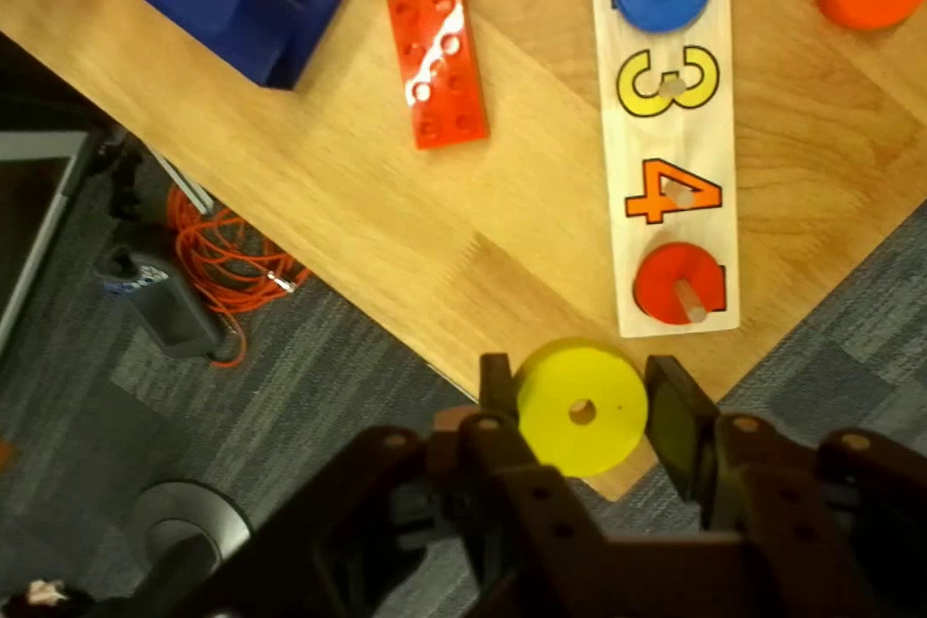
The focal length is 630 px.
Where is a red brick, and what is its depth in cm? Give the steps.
Position in the image: (439, 77)
Opposite edges: (401, 76), (477, 62)
Size in pixels = √((477 - 401)² + (76 - 62)²) = 77 px
Real size ≈ 3.3 cm
Depth = focal length · real size / size in pixels = 630 · 3.3 / 77 = 27.0 cm
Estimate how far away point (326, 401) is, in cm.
135.8
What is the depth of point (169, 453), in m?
1.467
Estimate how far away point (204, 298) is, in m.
1.302
